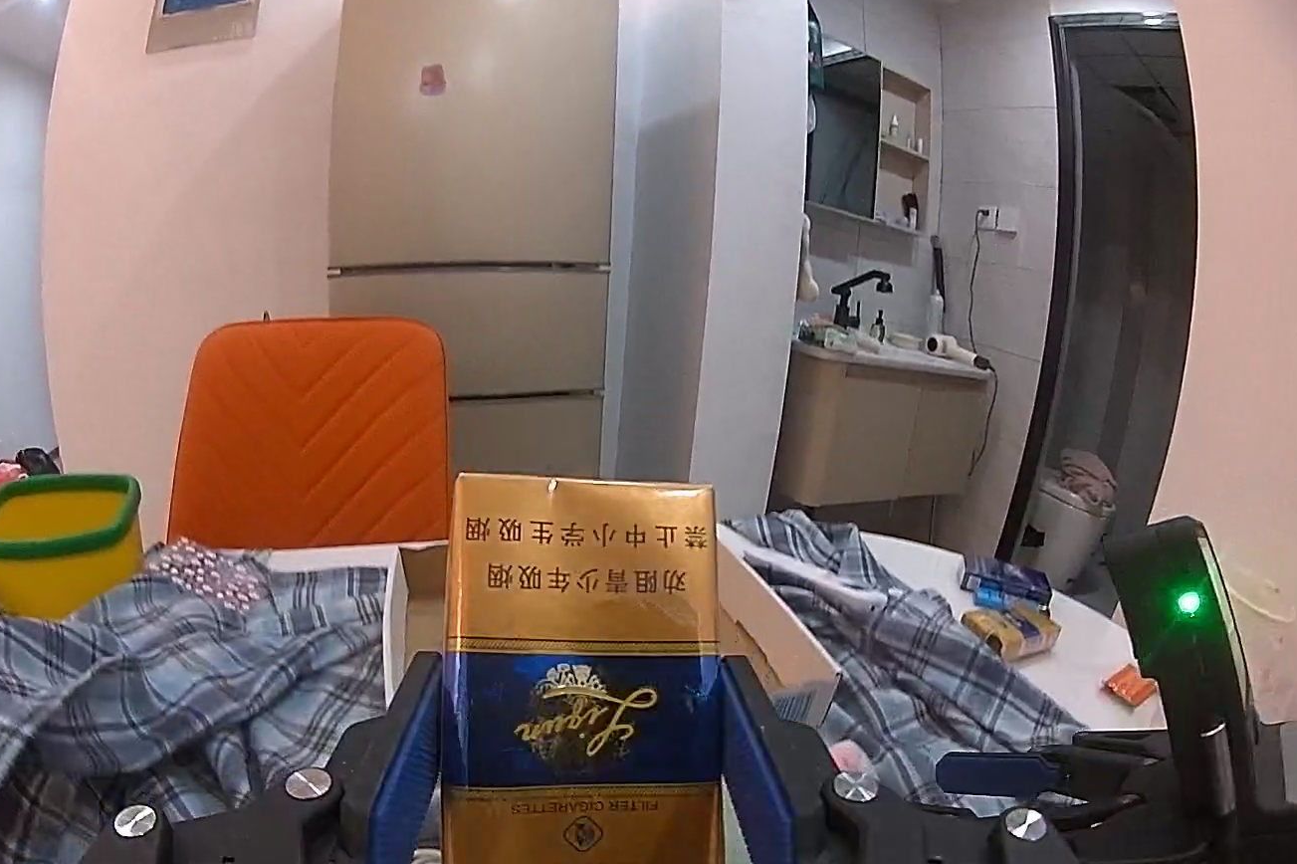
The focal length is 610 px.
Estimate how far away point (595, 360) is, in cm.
115.4
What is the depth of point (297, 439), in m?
0.654
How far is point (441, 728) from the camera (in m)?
0.105
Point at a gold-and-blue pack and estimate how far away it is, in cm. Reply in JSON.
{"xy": [579, 750], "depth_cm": 10.5}
